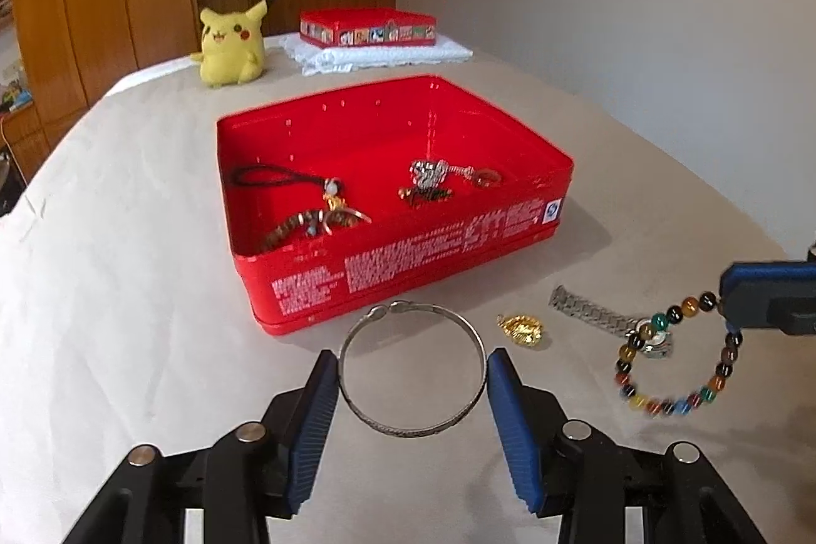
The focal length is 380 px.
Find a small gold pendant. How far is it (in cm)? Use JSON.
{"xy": [522, 331], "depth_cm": 23.2}
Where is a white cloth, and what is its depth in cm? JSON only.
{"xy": [317, 60], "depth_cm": 63.2}
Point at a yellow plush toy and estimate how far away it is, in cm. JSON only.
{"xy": [230, 57], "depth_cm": 55.2}
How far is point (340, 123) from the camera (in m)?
0.39
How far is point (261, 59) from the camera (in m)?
0.60
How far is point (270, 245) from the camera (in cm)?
28.3
